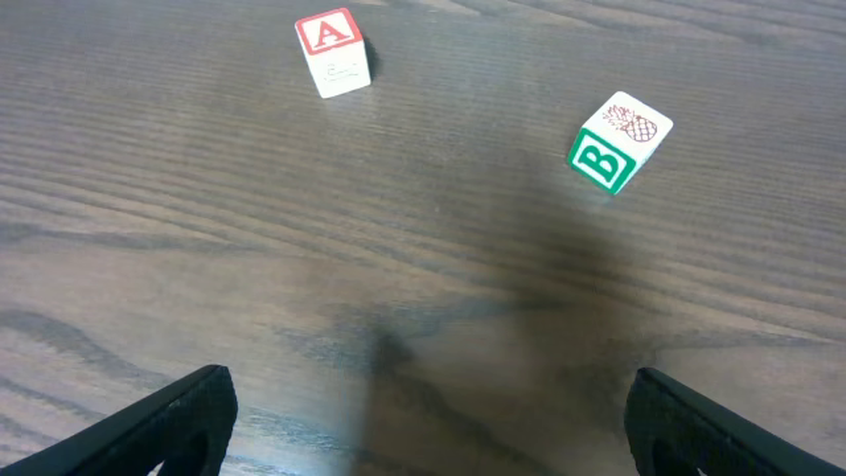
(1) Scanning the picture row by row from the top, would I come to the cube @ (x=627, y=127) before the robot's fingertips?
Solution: Yes.
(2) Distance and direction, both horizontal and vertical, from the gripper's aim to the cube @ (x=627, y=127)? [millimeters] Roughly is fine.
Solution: To face the cube @ (x=627, y=127) head-on, the hand should translate 91 mm right and 32 mm up.
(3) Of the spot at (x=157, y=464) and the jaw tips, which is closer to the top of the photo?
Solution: The jaw tips are nearer the top of the photo than the spot at (x=157, y=464).
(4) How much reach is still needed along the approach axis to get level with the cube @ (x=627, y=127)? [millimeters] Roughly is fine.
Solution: Along where the gripper points, the separation between its tips and the cube @ (x=627, y=127) is 124 mm.
